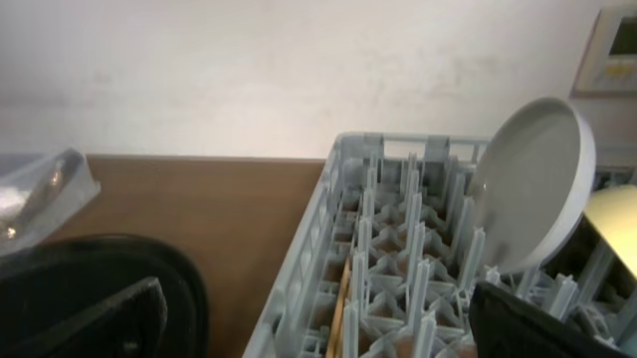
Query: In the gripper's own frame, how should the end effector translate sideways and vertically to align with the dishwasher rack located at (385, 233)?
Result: 0.090 meters to the right; 0.172 meters down
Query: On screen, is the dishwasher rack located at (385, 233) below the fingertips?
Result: no
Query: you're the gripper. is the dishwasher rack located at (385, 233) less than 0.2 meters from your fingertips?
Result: no
